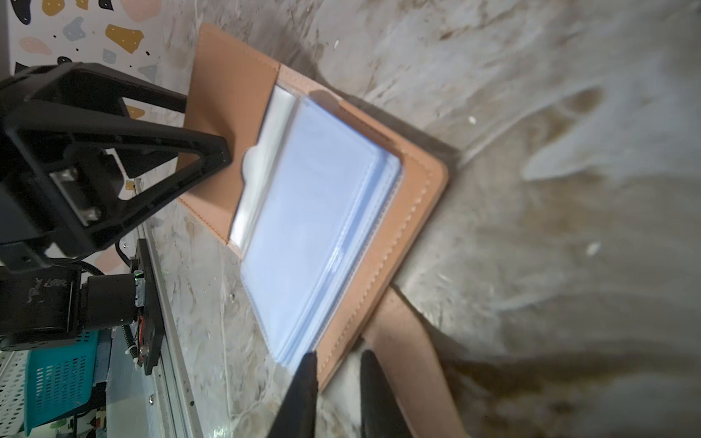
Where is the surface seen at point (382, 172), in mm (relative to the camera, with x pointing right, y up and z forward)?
(10, 14, 92)

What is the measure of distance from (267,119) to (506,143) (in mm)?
108

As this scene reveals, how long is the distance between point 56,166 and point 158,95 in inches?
2.81

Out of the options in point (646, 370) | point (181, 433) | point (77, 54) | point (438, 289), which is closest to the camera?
point (646, 370)

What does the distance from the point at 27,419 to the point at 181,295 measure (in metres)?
0.71

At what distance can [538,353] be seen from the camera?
0.218 ft

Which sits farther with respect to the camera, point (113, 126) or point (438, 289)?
point (113, 126)

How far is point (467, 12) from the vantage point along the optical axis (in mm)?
81

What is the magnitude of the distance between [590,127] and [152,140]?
0.17m

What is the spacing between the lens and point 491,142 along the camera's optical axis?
7.6 cm

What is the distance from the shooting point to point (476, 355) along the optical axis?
7.5 centimetres

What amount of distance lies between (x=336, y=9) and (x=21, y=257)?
0.17 metres

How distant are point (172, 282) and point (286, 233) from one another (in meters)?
0.25

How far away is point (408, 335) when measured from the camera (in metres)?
0.09

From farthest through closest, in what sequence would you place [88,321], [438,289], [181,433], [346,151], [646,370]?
1. [88,321]
2. [181,433]
3. [346,151]
4. [438,289]
5. [646,370]

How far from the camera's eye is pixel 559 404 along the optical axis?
6.4 centimetres

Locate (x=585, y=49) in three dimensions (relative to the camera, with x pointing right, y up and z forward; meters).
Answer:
(0.051, 0.035, 0.063)

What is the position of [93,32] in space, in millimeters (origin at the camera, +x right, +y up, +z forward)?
(-441, 299, 452)

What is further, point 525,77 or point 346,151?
point 346,151

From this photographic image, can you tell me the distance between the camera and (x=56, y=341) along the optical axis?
12.01 inches

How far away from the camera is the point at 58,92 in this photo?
0.13 meters

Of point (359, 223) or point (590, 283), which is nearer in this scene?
point (590, 283)

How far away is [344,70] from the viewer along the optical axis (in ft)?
0.39
